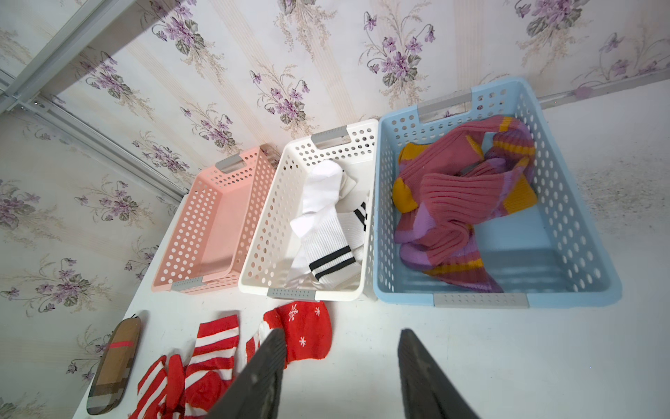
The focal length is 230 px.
> Would the blue basket at column 480, row 300 appear on the right or left if this photo were shown unmirrored?
right
> If the two vertical halves of the frame changed places, would the part of the pink basket at column 189, row 285 be found to the right of the centre line?
yes
